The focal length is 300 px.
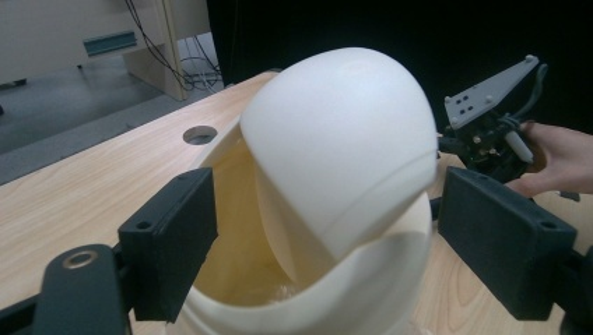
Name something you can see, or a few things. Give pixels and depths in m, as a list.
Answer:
- bin (336,210): 0.106 m

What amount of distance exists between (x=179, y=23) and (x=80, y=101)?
0.726m

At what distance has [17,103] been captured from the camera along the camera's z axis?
62.58 inches

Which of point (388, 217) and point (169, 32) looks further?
point (169, 32)

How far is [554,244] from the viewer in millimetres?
64

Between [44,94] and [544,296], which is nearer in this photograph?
[544,296]

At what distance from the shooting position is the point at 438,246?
319mm

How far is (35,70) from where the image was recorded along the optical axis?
1.150 meters

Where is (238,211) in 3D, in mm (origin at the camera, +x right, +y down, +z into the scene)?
(-39, 29, 201)

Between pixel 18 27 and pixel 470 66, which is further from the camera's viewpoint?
pixel 18 27

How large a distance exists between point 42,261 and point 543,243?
370 mm

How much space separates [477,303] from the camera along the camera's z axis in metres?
0.272

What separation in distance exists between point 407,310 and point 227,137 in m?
0.127

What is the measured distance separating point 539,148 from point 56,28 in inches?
59.51

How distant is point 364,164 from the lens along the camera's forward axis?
0.343 ft

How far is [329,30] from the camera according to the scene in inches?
43.93

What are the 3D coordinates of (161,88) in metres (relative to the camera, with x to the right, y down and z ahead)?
(-0.789, -0.463, 1.765)

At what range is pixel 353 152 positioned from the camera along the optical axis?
106 millimetres
